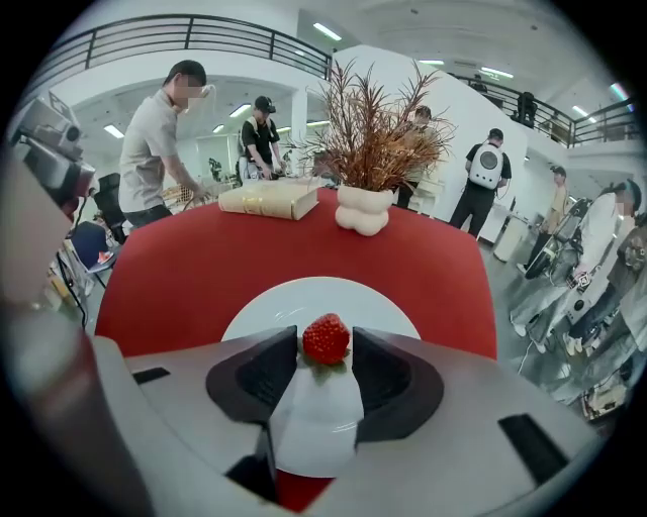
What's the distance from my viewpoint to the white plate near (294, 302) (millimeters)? roughly 130 millimeters
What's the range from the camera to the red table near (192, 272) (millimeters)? roughly 164 millimeters
